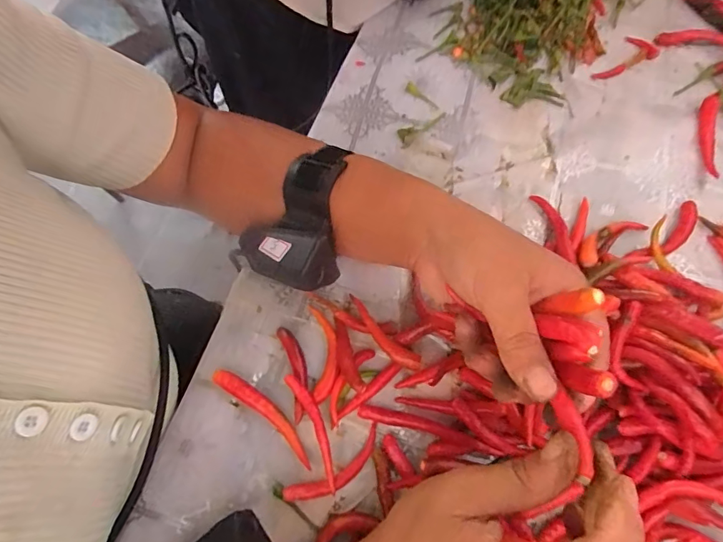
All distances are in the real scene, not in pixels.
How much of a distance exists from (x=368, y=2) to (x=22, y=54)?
320 mm

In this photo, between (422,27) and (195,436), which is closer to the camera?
(195,436)

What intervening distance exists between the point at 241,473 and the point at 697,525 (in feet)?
0.93

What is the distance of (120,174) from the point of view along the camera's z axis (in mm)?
287

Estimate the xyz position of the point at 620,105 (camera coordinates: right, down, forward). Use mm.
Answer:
(229, -147, 400)

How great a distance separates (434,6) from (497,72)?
0.318 feet

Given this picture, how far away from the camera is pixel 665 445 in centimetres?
27.8

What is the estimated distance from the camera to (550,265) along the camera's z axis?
0.757 feet

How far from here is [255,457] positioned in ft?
0.99

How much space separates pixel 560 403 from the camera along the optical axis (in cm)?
21.1

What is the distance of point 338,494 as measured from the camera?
0.956ft

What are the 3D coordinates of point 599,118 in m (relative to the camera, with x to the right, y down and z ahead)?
(0.208, -0.133, 0.394)

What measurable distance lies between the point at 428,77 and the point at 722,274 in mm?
281

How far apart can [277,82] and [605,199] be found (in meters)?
0.37

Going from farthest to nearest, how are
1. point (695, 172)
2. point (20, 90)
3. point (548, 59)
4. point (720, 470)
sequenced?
point (548, 59), point (695, 172), point (720, 470), point (20, 90)

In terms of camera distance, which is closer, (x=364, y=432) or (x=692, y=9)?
(x=364, y=432)

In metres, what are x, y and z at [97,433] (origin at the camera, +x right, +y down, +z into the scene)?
(-0.130, 0.080, 0.222)

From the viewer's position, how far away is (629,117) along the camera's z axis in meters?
0.40

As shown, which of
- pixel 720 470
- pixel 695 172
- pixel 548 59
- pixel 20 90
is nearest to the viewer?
pixel 20 90

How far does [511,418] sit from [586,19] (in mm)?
387

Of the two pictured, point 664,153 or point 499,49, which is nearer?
point 664,153

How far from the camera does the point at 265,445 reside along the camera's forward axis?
0.993 feet

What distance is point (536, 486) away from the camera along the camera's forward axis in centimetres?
19.8
